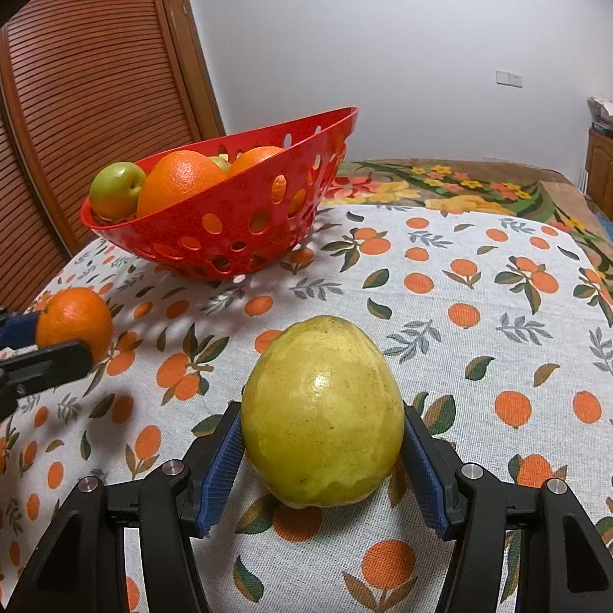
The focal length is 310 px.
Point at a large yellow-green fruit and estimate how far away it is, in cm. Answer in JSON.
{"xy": [323, 414], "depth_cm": 8.5}
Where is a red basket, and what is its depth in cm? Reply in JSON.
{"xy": [231, 230], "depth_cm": 17.3}
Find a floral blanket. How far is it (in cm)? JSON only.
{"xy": [447, 187], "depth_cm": 94.1}
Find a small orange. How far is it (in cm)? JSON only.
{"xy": [74, 313], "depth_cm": 10.8}
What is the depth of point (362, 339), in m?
0.108
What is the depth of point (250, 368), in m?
0.173
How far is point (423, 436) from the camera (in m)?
0.094
